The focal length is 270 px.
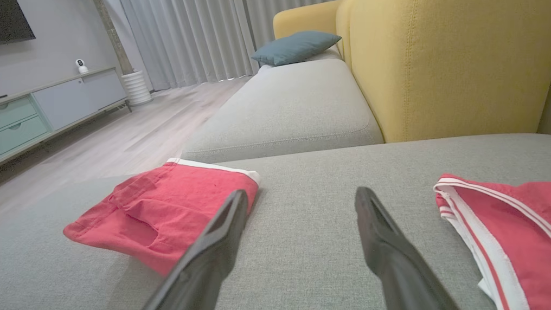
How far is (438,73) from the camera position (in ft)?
1.644

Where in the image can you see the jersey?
(192,201)

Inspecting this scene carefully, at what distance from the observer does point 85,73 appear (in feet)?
8.668

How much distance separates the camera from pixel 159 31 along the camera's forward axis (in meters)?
3.845

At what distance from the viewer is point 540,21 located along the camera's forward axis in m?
0.432

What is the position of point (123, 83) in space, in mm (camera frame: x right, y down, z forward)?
(-1716, -802, 3204)

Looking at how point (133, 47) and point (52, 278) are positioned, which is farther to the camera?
point (133, 47)

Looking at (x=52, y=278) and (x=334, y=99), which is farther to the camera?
(x=334, y=99)

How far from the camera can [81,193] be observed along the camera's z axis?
557mm

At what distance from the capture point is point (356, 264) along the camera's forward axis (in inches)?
9.61

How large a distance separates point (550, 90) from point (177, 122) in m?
2.338

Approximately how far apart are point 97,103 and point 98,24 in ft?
3.898

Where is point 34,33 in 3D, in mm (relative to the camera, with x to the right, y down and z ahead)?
(-2167, -1097, 2558)

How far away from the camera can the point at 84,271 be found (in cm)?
32.7

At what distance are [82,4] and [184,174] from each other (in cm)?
374.6

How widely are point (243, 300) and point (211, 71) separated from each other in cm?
406.1

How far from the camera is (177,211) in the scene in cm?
30.0

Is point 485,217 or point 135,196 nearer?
point 485,217
